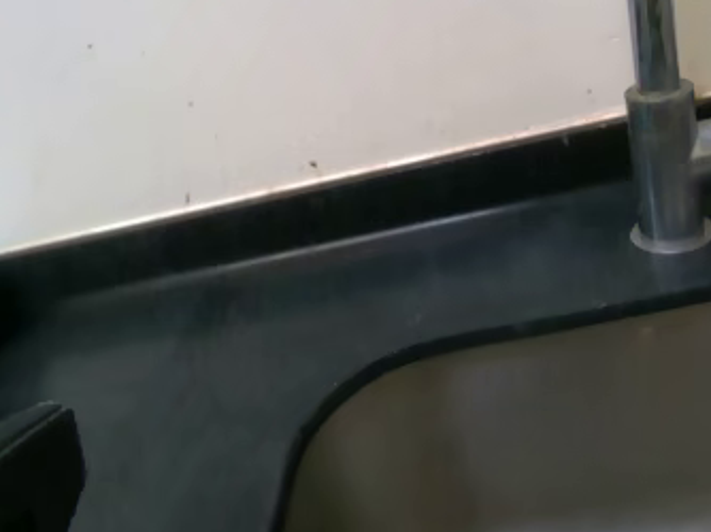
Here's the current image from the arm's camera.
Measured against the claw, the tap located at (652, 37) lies right.
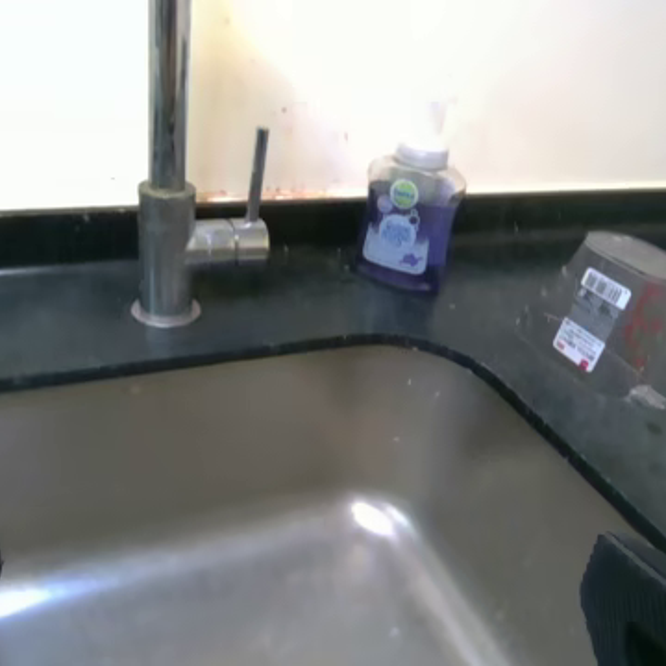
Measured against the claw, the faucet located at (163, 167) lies left.
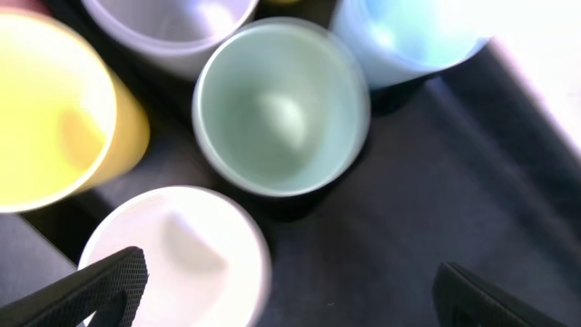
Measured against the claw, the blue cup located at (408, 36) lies right.
